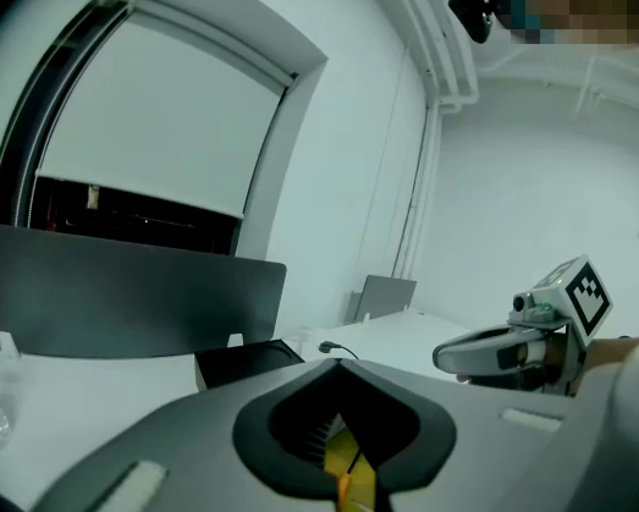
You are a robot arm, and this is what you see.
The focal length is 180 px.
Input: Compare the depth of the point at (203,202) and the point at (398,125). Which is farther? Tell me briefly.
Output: My answer is the point at (398,125).
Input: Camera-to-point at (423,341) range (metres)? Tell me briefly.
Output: Looks like 0.782 m.
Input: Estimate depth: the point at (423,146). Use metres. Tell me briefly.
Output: The depth is 1.330 m.
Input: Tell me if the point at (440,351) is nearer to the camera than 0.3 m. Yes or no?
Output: yes
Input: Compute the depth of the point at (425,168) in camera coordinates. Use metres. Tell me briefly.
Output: Depth: 1.289 m.
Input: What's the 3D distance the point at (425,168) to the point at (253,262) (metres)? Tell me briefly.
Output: They're about 1.521 m apart.
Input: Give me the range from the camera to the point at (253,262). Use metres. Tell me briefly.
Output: 0.430 m or so.
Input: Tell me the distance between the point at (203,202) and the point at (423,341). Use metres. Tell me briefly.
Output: Best guess: 1.110 m.
